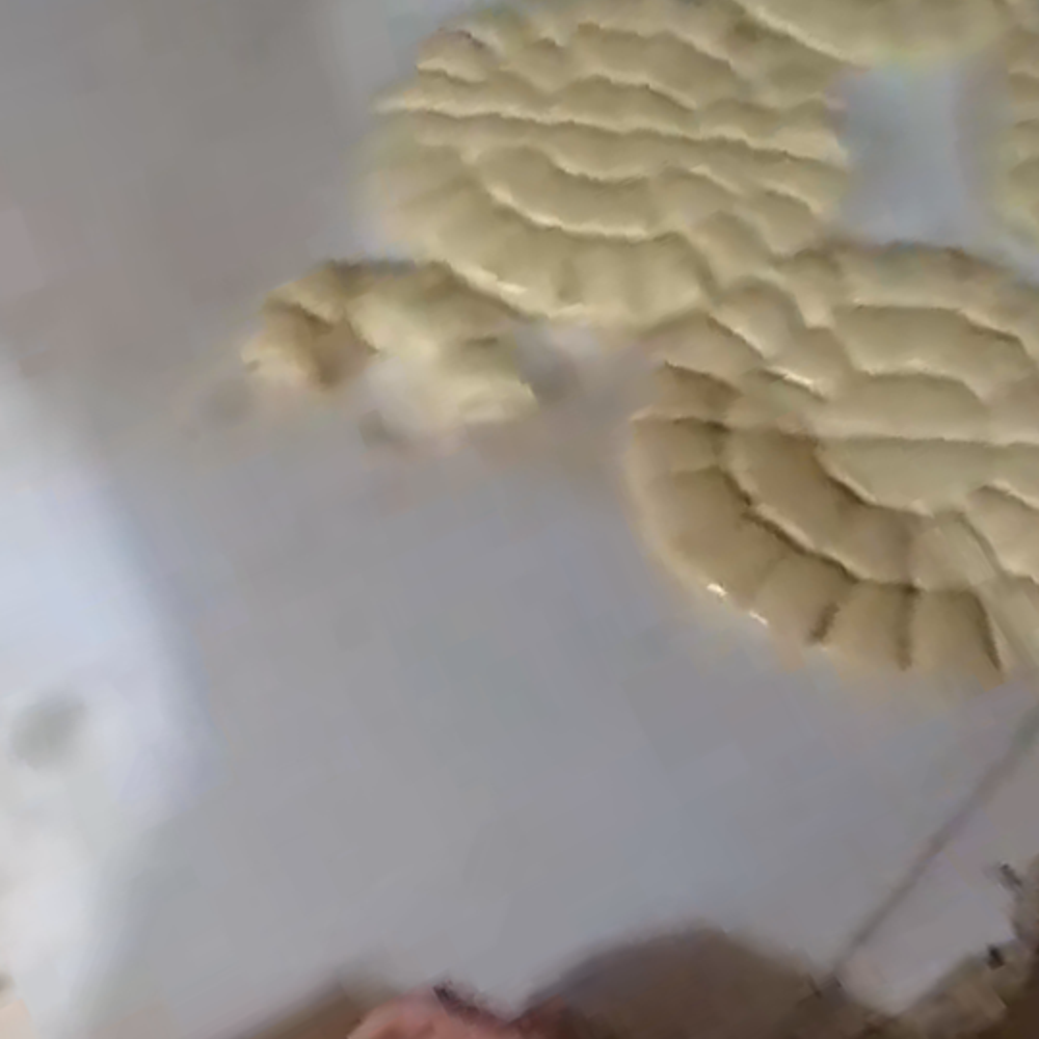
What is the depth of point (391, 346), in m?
0.81
